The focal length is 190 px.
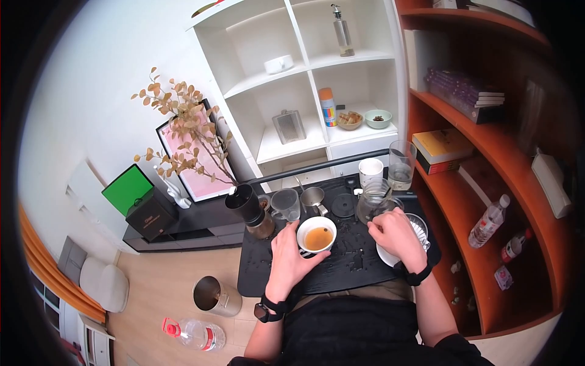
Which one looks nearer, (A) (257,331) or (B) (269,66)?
(A) (257,331)

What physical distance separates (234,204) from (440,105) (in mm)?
721

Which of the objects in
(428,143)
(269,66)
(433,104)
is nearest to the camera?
(433,104)

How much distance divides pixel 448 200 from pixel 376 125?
0.479 meters

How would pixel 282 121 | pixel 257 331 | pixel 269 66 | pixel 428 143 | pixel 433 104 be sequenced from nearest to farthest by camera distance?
pixel 257 331 → pixel 433 104 → pixel 269 66 → pixel 428 143 → pixel 282 121

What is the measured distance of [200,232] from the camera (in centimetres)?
136.6

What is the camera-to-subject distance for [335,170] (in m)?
0.937

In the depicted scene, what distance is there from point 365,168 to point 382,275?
1.083 feet

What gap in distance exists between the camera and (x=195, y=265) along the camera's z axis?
4.621ft

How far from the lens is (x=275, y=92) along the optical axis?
1.118 metres

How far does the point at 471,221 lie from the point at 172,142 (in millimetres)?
1705

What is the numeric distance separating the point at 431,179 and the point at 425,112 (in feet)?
0.966

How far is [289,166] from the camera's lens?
1449mm

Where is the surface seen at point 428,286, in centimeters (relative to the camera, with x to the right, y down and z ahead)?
(25.8, 20.0, 28.4)

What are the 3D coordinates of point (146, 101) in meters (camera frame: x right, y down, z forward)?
(-0.803, -0.448, 0.622)

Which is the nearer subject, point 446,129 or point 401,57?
point 401,57

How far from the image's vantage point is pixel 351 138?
836 mm

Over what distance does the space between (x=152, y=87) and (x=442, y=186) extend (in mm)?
1503

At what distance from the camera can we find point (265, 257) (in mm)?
541

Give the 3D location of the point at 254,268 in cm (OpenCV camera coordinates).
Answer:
(-14.7, 23.9, 51.5)

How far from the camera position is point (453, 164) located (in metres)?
0.619

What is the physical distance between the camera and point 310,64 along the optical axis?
58.1 centimetres

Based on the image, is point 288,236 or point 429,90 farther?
point 429,90
